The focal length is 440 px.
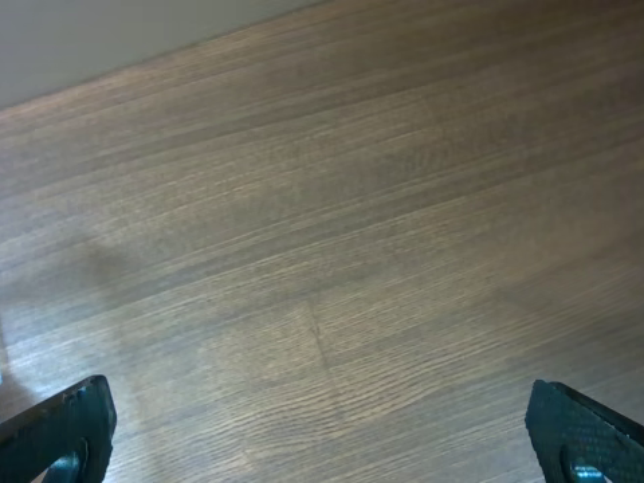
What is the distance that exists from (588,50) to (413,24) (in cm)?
17.3

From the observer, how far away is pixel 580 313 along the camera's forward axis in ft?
1.099

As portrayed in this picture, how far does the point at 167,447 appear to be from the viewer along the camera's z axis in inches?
12.49

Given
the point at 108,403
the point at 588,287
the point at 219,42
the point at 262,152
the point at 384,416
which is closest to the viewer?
the point at 108,403

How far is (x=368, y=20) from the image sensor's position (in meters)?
0.442

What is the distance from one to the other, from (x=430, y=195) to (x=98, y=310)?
0.953 ft

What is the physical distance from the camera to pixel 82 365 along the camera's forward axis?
340 millimetres

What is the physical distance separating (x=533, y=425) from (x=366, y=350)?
24.4 centimetres

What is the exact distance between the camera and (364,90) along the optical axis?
16.25 inches

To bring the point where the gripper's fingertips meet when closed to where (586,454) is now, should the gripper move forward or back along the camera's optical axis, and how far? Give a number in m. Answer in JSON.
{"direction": "back", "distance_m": 0.020}

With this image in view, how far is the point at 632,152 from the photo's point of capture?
379 mm

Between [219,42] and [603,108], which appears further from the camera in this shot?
[219,42]

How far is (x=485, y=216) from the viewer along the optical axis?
36.5cm

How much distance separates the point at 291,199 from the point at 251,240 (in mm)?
50

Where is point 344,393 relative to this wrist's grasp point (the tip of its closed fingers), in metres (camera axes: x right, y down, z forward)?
(0.015, 0.079, 0.229)

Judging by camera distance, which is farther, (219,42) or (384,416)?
(219,42)

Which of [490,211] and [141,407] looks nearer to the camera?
[141,407]

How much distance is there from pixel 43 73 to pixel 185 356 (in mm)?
299

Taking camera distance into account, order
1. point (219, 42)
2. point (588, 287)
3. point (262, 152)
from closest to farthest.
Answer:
1. point (588, 287)
2. point (262, 152)
3. point (219, 42)

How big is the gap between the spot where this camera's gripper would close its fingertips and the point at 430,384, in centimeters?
25.2

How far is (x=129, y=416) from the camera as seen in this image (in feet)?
1.068

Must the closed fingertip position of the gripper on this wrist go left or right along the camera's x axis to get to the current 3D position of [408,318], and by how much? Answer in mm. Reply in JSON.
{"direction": "right", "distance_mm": 66}

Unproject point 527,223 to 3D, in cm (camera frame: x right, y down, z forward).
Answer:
(17.4, -1.5, 36.1)

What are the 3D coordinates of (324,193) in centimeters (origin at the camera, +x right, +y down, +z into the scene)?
(0.2, -4.1, 37.9)

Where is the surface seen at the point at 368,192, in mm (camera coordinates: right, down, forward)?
(40, -42, 377)

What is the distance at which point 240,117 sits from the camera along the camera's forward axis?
0.409 metres

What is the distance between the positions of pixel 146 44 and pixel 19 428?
43.4cm
